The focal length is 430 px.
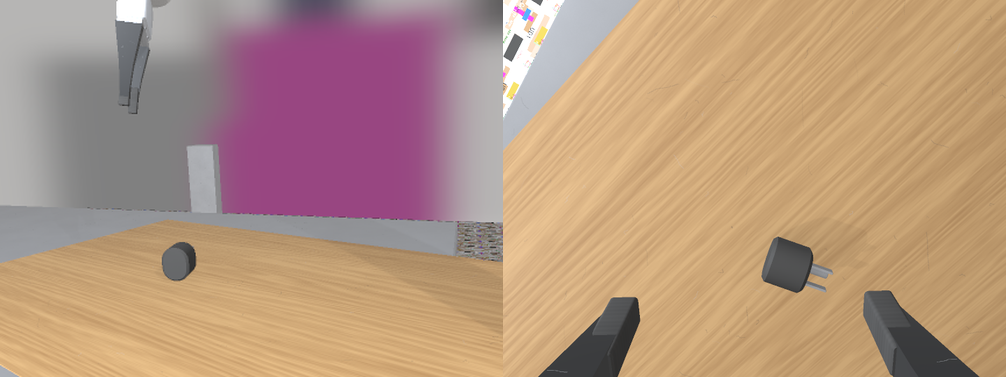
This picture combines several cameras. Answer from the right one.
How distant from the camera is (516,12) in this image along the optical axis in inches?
47.48

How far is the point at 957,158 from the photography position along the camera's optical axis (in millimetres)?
293

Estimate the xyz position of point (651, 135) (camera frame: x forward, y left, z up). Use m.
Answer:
(0.303, 0.072, 0.037)

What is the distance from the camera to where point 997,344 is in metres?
0.308

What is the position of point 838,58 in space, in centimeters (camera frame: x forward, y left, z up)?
(28.9, -5.6, 8.6)

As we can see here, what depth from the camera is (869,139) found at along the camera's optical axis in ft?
0.967

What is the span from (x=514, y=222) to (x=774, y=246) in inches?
7.55

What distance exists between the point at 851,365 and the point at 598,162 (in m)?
0.235

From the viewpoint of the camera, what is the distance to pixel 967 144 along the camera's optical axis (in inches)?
11.47

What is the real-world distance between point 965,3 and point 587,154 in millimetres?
274

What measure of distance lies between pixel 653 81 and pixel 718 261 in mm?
134

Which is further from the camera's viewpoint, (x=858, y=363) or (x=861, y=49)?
(x=858, y=363)

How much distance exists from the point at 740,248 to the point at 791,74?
0.126m

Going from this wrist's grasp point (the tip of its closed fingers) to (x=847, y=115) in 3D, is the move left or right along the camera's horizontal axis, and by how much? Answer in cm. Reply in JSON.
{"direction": "right", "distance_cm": 6.4}

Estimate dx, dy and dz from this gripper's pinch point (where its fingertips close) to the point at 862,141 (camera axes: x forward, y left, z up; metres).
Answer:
(0.165, -0.074, 0.068)

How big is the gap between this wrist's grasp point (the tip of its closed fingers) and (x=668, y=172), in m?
0.191

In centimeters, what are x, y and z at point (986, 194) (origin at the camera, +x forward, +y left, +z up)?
(29.5, -15.8, -0.4)

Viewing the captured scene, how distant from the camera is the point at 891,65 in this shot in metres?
0.288

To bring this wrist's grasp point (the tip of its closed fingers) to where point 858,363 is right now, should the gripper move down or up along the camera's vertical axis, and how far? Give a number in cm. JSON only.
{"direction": "down", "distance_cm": 9.2}

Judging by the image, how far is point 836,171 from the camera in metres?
0.299

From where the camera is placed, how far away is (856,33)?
0.939ft

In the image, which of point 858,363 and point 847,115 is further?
point 858,363

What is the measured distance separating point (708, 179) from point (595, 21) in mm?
132

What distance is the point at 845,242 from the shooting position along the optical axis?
30.5 cm
